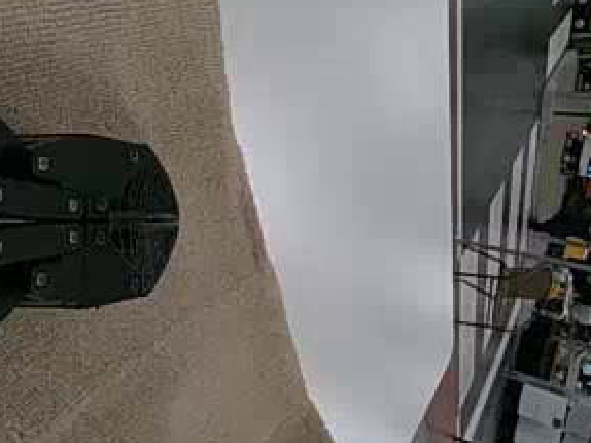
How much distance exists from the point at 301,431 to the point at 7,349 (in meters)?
0.243

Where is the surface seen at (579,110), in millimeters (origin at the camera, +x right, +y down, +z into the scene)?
(4251, -1666, 6332)

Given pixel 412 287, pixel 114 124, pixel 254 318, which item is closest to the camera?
pixel 114 124

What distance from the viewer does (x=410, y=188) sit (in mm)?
515

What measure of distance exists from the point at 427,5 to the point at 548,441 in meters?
9.206

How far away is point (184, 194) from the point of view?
0.220 m

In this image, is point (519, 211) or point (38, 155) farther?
point (519, 211)

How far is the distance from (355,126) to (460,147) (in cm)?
328.3

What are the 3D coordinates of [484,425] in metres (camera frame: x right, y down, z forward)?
(2.821, 3.038, 6.413)

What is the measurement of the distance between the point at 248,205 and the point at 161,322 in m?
0.089

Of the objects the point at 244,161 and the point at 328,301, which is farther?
the point at 328,301

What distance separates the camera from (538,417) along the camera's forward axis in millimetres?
7589

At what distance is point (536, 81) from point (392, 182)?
19.467 feet

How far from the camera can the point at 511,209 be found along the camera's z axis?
17.466ft

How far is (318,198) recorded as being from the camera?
0.363 metres

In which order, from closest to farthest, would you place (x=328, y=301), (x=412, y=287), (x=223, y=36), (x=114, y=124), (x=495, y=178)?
(x=114, y=124) < (x=223, y=36) < (x=328, y=301) < (x=412, y=287) < (x=495, y=178)

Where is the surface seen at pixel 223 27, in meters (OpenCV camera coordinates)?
(-0.040, -0.109, 0.253)

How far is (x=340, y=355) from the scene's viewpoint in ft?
1.464

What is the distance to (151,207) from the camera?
0.573 feet

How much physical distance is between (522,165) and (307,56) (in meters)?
5.917

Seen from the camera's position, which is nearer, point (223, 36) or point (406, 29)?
point (223, 36)

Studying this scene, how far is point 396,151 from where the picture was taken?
0.465m

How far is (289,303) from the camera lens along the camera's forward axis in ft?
1.161
